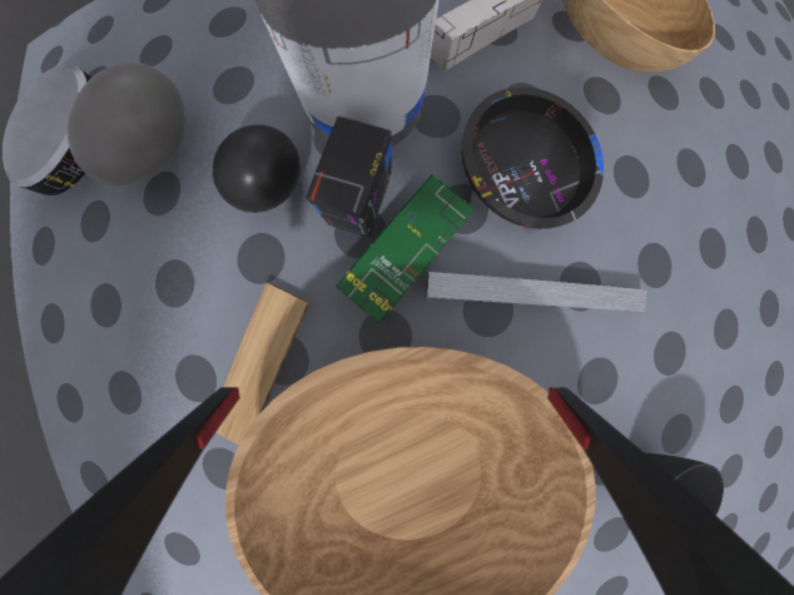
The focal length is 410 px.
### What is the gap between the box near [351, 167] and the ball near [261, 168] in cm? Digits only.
1.8

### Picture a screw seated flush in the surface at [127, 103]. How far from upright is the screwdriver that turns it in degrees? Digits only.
37

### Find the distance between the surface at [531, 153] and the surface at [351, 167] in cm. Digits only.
10.7

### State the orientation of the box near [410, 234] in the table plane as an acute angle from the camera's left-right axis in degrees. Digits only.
50

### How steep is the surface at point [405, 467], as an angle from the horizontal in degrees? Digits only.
0

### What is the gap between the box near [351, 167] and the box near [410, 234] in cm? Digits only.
0.5

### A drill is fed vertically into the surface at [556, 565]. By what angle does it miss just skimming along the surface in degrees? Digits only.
14

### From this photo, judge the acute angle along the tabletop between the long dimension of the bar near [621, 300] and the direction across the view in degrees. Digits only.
4

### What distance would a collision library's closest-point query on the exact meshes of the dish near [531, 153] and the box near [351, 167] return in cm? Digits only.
3.4

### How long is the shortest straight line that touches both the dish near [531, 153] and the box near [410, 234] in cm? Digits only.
0.7

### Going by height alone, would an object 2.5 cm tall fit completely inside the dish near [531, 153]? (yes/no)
no

